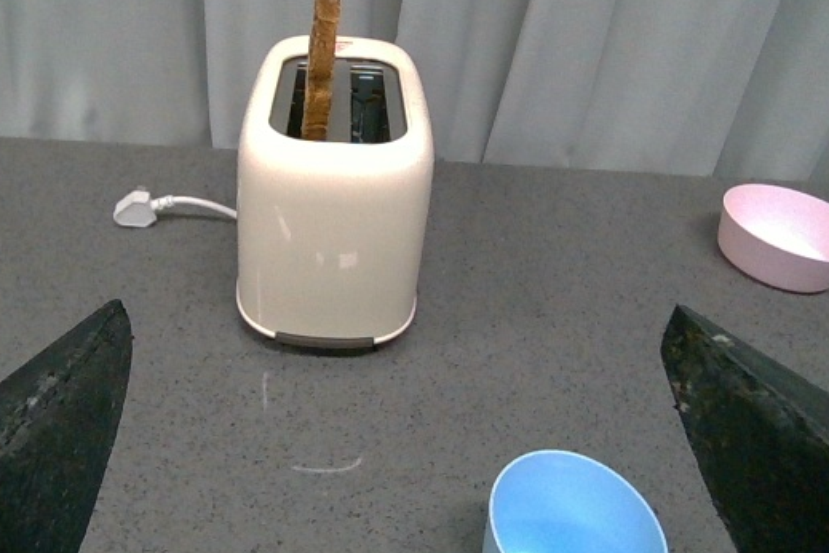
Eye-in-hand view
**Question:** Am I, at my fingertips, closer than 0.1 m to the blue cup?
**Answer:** Nope

